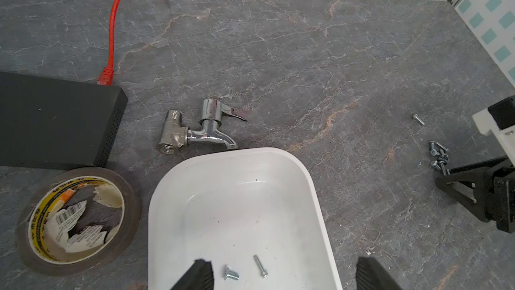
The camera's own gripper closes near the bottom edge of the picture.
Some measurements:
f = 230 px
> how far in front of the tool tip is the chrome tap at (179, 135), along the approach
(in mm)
198 millimetres.
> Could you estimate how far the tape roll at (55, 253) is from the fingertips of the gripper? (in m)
0.267 metres.
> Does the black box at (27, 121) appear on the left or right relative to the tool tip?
Left.
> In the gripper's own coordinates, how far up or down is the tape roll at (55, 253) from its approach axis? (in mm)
Down: 107 millimetres.
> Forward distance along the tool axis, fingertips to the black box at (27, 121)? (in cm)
17.4 centimetres.
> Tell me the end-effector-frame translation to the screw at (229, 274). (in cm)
Left: 5.7 centimetres, down: 14.4 centimetres, forward: 10.0 centimetres.
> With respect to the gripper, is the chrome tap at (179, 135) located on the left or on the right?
Left.
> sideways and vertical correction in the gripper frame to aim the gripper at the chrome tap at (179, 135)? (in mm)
Left: 128 millimetres, down: 34 millimetres.
